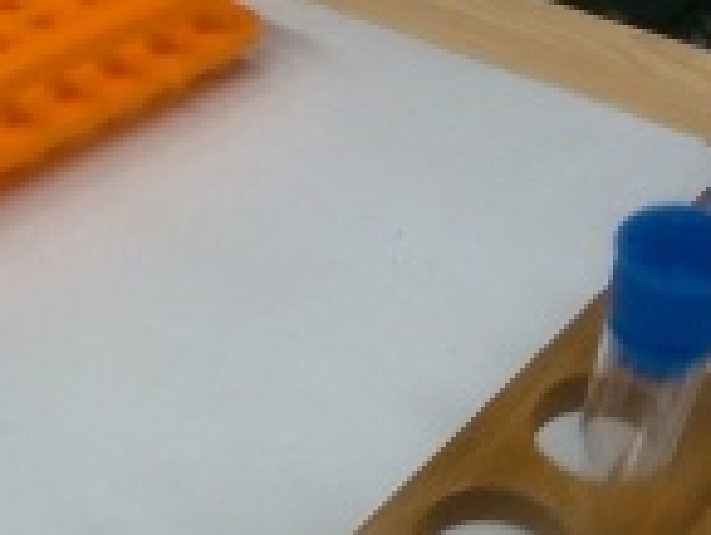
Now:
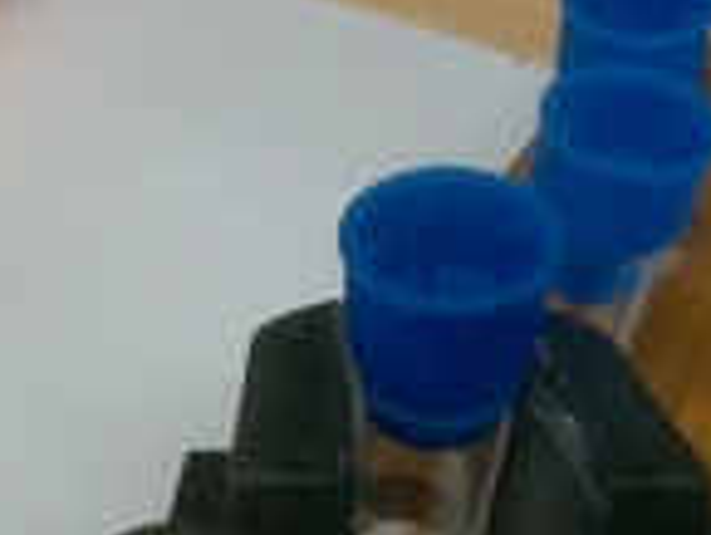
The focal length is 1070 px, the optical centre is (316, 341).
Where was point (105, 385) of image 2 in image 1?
[350, 368]
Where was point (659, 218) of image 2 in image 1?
out of view
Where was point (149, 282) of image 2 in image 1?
[387, 294]
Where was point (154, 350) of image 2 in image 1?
[390, 346]
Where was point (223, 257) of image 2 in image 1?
[447, 281]
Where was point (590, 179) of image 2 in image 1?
out of view
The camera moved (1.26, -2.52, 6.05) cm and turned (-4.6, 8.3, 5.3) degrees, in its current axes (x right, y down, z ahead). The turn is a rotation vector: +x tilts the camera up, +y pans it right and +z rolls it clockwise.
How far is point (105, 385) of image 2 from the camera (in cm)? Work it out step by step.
Match in image 1: (350, 368)
Lens distortion: small
Corrected for the turn = (350, 368) rotated by (4.6, -8.3, -5.3) degrees = (193, 286)
Parallax in y = 286 − 385 = -99 px
Pixels from centre = 286 − 341 = -55 px
Depth = (focal length × move down − pixels from centre × move ahead) / parallax = (1070 × (-2.52) − (-55) × 6.05) / (-99) = (-2696.4 − (-332.75)) / (-99) = -2363.65 / (-99) = 23.9 cm
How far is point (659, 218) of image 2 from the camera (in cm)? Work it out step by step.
Match in image 1: out of view, so can't triangulate
Estimated depth ≈ 8.1 cm
